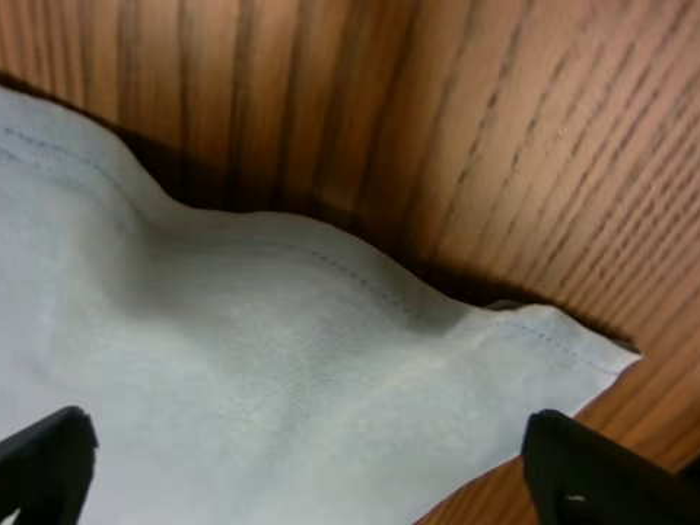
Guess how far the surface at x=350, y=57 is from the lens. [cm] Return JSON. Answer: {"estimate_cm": 9.4}
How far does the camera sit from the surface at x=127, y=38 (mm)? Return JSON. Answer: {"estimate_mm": 90}
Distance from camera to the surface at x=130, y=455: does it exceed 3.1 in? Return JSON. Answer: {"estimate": true}
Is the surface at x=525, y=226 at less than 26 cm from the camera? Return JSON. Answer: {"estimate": true}
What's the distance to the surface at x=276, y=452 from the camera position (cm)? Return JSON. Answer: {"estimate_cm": 17.2}
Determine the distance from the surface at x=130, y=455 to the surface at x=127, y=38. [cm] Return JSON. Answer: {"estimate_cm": 14.9}
